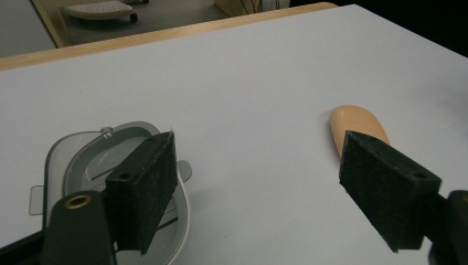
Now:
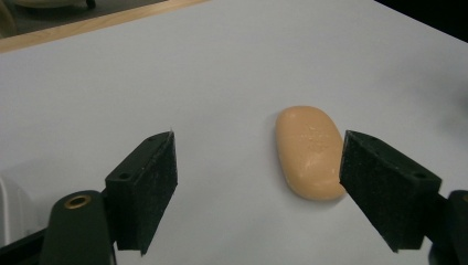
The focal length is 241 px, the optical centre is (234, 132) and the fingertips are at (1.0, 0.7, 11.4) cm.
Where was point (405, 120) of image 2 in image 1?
[437, 127]
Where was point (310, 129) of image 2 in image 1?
[357, 126]
